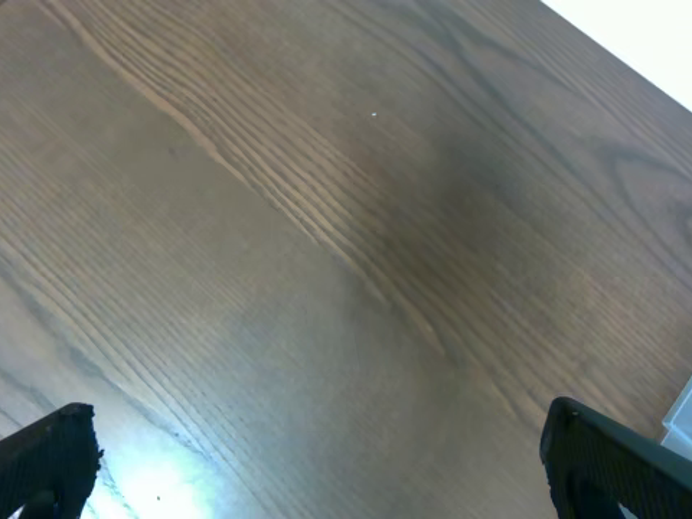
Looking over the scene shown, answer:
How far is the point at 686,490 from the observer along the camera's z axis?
0.210 feet

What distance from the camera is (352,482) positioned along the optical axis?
0.358 metres

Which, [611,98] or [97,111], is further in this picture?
[611,98]

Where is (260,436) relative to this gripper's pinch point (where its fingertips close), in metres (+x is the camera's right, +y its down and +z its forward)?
(-0.058, 0.102, 0.262)

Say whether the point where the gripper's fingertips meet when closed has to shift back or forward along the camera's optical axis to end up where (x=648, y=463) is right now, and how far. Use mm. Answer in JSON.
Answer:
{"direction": "back", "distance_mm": 24}

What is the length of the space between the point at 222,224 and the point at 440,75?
0.252 m

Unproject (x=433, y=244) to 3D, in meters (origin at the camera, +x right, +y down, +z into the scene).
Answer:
(0.075, -0.013, 0.414)

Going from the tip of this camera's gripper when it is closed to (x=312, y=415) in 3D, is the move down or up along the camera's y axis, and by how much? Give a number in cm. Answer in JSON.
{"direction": "down", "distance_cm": 8.9}

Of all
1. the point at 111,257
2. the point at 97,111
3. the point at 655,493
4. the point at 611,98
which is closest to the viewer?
the point at 655,493

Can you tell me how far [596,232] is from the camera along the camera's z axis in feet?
1.438

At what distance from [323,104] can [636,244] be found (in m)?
0.311

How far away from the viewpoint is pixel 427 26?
1.539 ft

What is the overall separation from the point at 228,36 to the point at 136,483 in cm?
39.6

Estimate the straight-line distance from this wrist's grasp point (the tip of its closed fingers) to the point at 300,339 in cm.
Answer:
28.7

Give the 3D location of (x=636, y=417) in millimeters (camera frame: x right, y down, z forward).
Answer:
(238, 130, 401)

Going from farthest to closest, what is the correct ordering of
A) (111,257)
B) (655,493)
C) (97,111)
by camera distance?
(97,111)
(111,257)
(655,493)

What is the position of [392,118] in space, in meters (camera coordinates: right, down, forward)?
(0.042, -0.130, 0.439)

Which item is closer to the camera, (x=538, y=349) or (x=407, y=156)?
(x=538, y=349)

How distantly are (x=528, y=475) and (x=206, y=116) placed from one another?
0.404 m

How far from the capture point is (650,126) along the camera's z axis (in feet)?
1.559

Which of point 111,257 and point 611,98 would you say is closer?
point 111,257

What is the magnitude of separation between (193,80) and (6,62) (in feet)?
0.561

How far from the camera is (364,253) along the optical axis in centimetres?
40.3

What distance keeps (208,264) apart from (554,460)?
1.073ft

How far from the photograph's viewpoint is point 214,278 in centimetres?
38.0

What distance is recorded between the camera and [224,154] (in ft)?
1.337

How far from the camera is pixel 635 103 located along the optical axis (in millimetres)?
479
